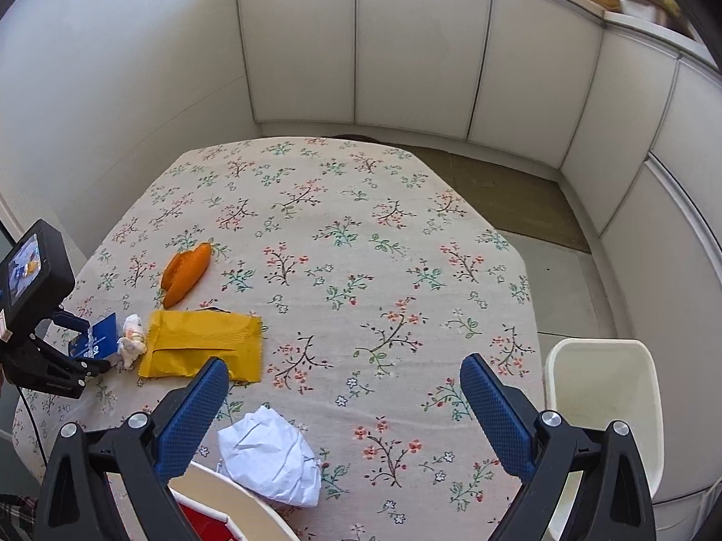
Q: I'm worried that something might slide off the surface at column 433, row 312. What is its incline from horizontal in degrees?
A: 0°.
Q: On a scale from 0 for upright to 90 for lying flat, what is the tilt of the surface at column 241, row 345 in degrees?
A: 72°.
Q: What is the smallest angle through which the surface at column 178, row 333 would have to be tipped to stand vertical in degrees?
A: 83°.
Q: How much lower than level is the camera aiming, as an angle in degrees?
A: 52°.
